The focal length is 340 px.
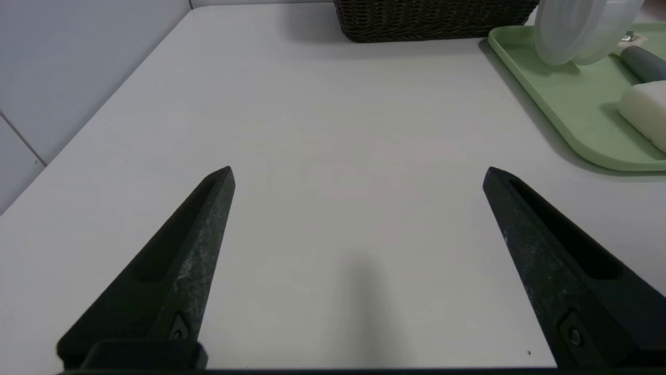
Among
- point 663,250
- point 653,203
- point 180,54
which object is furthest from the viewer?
point 180,54

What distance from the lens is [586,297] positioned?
0.231 feet

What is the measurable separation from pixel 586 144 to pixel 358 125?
191 mm

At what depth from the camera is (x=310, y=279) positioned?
0.665ft

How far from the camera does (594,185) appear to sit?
0.805 feet

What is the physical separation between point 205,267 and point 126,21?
426 mm

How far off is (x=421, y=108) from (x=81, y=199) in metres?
0.30

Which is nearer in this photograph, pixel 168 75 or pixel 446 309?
pixel 446 309

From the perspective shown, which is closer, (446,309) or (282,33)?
(446,309)

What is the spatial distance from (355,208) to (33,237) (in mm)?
228

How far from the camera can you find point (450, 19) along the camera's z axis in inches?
15.99

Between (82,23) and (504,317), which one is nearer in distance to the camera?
(504,317)

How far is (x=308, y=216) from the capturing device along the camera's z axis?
0.24 meters

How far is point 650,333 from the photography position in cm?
6.1

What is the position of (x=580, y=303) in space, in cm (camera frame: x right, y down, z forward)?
(5.5, 2.6, 7.2)

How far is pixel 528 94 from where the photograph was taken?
13.17 inches

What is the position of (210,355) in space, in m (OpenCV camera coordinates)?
(-0.062, 0.089, 0.174)

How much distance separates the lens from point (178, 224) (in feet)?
0.29

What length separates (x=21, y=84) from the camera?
0.26 meters

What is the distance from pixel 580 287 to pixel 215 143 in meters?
0.28

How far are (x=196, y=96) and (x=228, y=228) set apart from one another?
0.620ft

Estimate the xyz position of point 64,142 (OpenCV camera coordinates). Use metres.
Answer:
(-0.243, -0.038, 0.304)

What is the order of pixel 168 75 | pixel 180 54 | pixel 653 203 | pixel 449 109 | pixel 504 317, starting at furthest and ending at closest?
pixel 180 54 > pixel 168 75 > pixel 449 109 > pixel 653 203 > pixel 504 317
